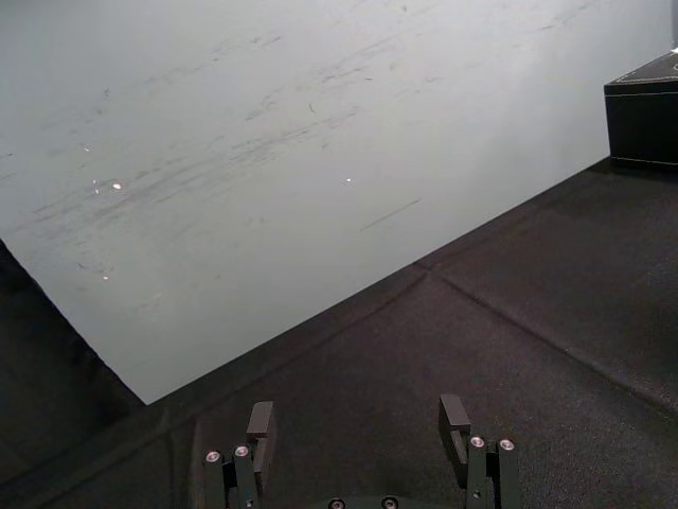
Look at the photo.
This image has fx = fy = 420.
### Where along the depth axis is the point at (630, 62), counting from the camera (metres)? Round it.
0.76

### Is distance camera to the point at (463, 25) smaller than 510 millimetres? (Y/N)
N

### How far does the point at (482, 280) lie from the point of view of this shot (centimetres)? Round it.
49

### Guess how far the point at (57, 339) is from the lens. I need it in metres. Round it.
0.59

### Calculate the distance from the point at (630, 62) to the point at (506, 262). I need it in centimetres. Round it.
56

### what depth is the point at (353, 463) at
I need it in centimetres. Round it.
33

